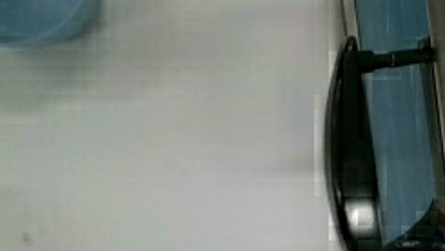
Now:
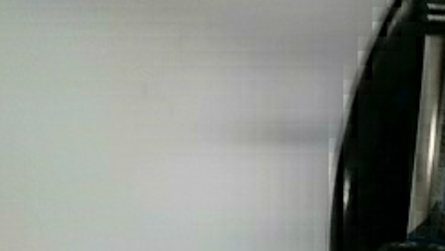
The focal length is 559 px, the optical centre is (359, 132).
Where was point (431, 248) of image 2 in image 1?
on the gripper
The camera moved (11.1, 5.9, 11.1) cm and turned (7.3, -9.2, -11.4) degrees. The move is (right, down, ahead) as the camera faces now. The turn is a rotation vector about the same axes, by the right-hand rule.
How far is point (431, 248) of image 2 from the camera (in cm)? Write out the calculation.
Same point in image 1: it moves with the camera, so can't triangulate
Estimated depth ≈ 13.4 cm
